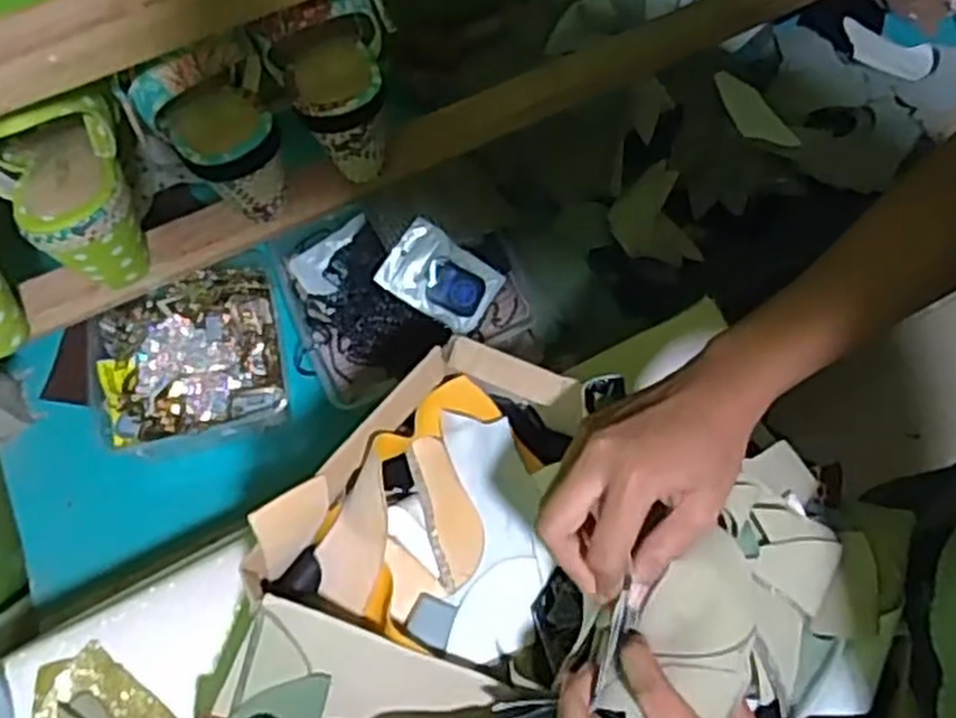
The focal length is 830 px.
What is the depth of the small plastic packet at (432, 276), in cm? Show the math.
Endpoints: (392, 247), (488, 311)
Actual span ≈ 10.2 cm
Apparent span = √((488 − 392)² + (311 − 247)²) = 115 px
Distance from the camera = focal length × actual span / apparent span = 830 × 10.2 / 115 = 73.6 cm
